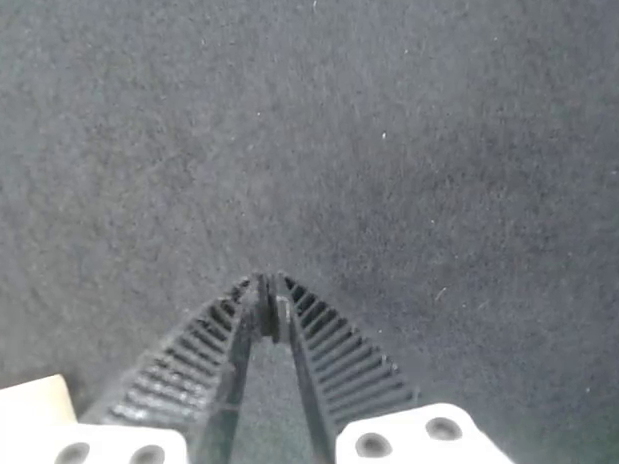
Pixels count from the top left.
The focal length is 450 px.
How far away does the spot at (233, 35) sit from the point where this was shot? Measure in cm. Round it.
Answer: 14 centimetres
the camera and the spot at (526, 100) more than 7 centimetres apart?
Answer: yes
depth of the spot at (595, 285)
Measure in cm. Round it.
Answer: 14 centimetres
i need the depth for the spot at (590, 425)
Measure in cm. Round it.
Answer: 14 centimetres
